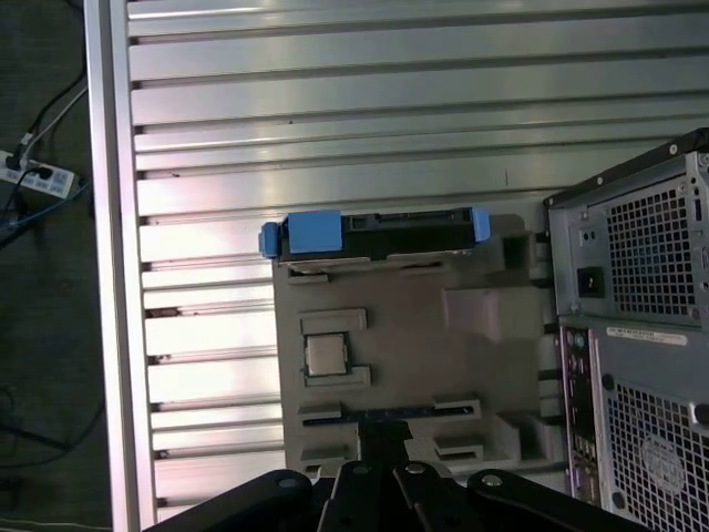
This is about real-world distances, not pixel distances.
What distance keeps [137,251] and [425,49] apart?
0.308m

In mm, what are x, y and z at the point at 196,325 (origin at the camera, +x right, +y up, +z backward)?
(-133, -46, -375)

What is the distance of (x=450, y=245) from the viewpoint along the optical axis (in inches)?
8.86

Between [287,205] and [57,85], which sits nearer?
[287,205]

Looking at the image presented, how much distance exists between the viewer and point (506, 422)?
0.350m

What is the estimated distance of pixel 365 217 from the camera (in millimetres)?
225

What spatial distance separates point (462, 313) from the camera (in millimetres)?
320

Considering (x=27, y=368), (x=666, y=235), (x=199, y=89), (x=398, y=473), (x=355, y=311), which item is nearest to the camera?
(x=398, y=473)

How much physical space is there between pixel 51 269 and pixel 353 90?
1.157 metres

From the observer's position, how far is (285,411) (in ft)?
1.195

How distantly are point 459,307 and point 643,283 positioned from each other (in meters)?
0.120

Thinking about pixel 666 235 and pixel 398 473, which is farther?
pixel 666 235

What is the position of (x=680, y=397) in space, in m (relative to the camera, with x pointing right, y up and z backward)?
(0.181, -0.069, -0.239)

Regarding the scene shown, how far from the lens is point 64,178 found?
118.8 centimetres

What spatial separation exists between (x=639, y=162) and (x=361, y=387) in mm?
249

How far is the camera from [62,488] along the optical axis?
46.09 inches

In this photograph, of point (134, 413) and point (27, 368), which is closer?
point (134, 413)

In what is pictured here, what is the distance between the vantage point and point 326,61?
1.267ft

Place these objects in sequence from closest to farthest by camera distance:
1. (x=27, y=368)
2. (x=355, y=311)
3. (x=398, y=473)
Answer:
1. (x=398, y=473)
2. (x=355, y=311)
3. (x=27, y=368)

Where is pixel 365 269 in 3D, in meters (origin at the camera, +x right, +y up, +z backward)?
(0.011, 0.001, -0.369)

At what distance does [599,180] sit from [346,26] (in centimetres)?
25.1

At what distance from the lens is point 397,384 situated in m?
0.367

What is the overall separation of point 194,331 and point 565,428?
329mm
